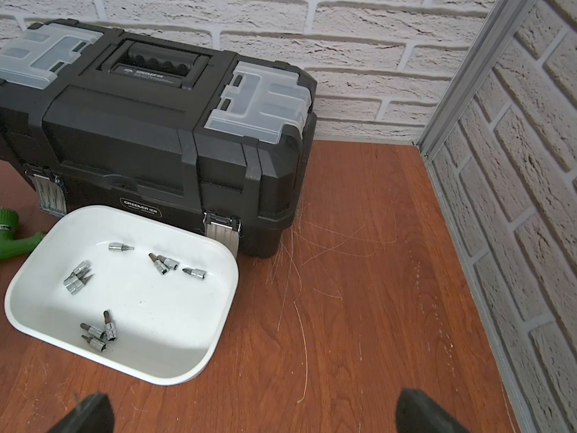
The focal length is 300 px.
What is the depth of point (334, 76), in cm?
53.2
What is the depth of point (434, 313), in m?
0.41
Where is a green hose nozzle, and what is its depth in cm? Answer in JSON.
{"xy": [1, 218], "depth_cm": 42.0}
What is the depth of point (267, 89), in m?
0.36
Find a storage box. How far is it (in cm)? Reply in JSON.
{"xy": [170, 131], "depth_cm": 32.0}
